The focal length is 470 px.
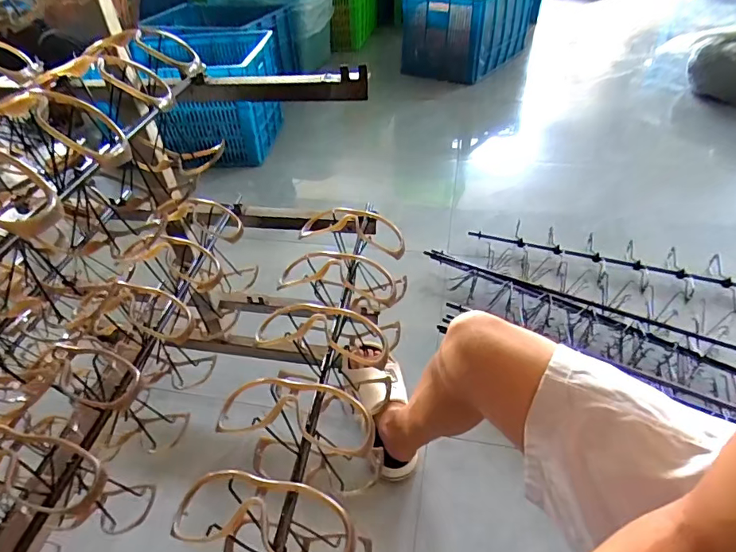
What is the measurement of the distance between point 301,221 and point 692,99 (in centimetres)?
223.1

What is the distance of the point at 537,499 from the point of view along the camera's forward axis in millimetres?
540

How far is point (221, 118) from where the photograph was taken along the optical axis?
2.298m

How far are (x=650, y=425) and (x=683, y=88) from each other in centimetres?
245.4

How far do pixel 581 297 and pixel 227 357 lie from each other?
875mm

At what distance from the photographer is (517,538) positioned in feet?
2.766

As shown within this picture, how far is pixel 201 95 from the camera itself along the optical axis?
2.263 ft

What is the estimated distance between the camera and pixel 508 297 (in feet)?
4.069

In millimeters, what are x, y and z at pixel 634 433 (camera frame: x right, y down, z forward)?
(246, 146, 457)

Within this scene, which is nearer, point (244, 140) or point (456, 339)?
point (456, 339)

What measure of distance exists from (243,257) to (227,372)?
50.1 cm

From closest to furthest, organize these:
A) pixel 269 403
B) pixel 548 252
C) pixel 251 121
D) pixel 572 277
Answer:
pixel 269 403, pixel 572 277, pixel 548 252, pixel 251 121

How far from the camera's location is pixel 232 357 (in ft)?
3.448

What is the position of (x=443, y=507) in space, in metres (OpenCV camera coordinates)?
(0.137, 0.426, 0.885)

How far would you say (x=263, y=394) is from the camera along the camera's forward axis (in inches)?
41.81

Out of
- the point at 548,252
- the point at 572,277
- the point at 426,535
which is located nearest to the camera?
the point at 426,535

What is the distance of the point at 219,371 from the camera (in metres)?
1.044

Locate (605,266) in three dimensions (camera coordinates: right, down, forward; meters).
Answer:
(0.637, -0.025, 1.323)

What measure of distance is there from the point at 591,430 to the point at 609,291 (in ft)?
2.751

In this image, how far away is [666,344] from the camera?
1059 mm

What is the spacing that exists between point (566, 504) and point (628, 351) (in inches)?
27.06

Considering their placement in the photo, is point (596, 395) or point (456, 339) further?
point (456, 339)

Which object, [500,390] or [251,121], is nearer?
[500,390]
